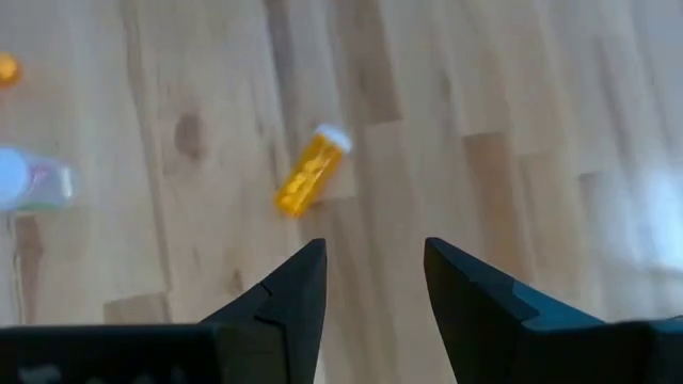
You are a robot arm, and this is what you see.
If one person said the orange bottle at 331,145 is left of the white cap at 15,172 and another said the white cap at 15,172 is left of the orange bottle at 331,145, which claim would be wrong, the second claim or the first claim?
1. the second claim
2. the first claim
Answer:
2
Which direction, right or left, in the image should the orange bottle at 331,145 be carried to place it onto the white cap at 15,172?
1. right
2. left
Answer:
2
